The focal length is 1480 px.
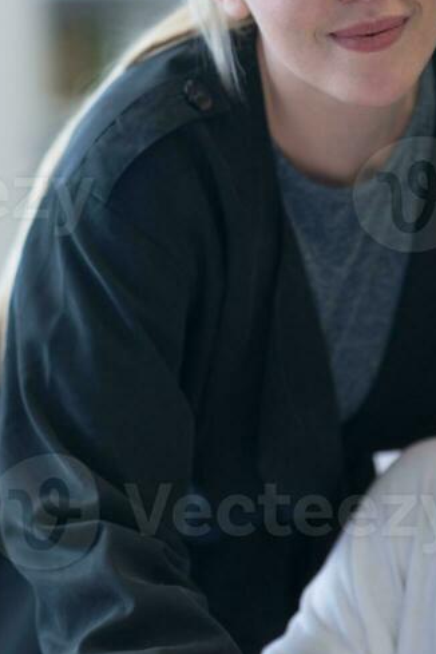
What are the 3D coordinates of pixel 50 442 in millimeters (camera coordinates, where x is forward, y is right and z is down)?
(1229, -137, 94)

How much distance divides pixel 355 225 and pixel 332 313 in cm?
9

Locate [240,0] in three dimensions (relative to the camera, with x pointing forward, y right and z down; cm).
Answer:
(132, 2, -29)

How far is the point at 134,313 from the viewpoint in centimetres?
124

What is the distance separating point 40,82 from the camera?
3965 millimetres

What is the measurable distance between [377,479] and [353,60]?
40 cm

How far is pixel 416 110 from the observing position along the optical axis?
142cm

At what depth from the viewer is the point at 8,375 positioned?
1304 millimetres

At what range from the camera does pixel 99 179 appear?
128cm

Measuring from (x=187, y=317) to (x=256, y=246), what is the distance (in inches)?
3.7

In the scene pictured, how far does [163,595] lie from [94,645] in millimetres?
65

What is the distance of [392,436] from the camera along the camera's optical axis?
1543 millimetres

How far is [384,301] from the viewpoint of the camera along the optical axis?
1.47 metres

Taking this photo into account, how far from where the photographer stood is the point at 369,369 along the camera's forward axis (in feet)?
4.90

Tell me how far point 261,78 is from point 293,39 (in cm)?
15

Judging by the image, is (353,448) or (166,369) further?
(353,448)

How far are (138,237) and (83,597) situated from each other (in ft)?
0.98

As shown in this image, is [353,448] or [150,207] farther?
[353,448]

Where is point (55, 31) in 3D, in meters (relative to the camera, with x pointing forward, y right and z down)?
(3.97, -0.44, -0.80)

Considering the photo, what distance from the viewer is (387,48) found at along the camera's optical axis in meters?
1.23
